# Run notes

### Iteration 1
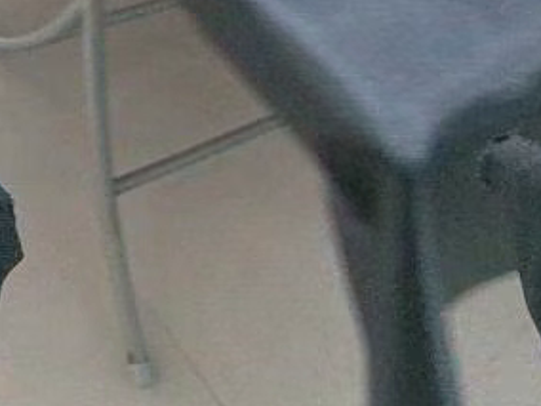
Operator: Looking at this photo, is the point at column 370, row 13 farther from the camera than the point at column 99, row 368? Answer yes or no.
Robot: no
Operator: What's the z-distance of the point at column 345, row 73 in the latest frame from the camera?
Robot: 17.5 cm

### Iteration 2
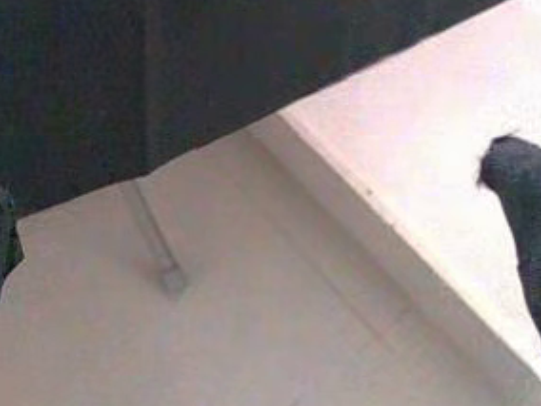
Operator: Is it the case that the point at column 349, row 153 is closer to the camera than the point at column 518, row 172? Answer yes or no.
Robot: no
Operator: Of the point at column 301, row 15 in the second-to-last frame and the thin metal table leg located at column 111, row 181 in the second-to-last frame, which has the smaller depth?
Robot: the point at column 301, row 15 in the second-to-last frame
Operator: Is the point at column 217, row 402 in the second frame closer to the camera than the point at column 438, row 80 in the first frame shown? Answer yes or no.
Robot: no
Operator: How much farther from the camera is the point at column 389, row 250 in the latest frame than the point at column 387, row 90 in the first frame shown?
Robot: 84.6 cm
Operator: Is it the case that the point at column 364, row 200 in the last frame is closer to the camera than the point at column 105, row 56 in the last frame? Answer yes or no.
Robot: no
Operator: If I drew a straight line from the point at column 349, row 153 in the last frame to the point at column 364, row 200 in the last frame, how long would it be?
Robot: 6.5 cm
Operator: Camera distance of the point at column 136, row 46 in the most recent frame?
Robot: 22.1 cm
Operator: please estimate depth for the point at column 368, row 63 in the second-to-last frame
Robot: 17.7 cm
